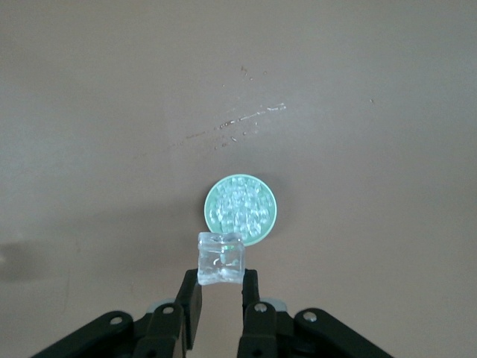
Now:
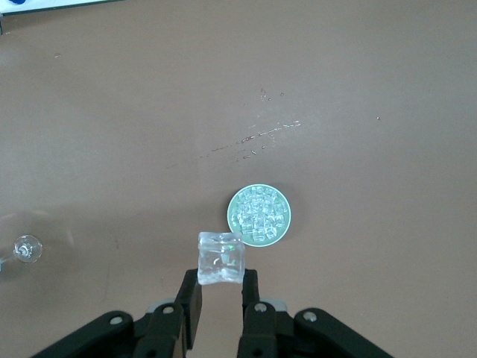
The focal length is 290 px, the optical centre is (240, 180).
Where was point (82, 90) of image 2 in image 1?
[30, 67]
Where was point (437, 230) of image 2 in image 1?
[433, 222]
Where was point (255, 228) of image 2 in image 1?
[236, 225]
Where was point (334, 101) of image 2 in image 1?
[323, 80]
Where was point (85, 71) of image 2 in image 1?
[32, 44]
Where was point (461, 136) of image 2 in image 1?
[460, 119]
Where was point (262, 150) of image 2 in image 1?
[243, 136]
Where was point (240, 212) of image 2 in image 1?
[219, 207]
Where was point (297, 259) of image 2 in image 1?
[283, 258]
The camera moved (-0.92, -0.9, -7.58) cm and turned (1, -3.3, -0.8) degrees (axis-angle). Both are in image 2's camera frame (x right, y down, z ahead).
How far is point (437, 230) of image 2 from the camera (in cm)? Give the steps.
Match in image 1: (433, 222)
Lens distortion: small
Corrected for the turn = (433, 222) rotated by (-1, 3.3, 0.8) degrees = (458, 232)
Shift in x = 458 - 437 = 21 px
Pixels from centre = 458 - 240 = 218 px
Depth = (focal length × move right - pixels from centre × move ahead) / shift = (290 × (-0.92) - 218 × (-7.58)) / 21 = (-266.8 - (-1652.44)) / 21 = 1385.64 / 21 = 66.0 cm
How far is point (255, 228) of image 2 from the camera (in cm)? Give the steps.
Match in image 1: (236, 225)
Lens distortion: small
Corrected for the turn = (236, 225) rotated by (-1, 3.3, 0.8) degrees = (252, 230)
Shift in x = 252 - 255 = -3 px, too small to triangulate
Estimated depth ≈ 62.1 cm
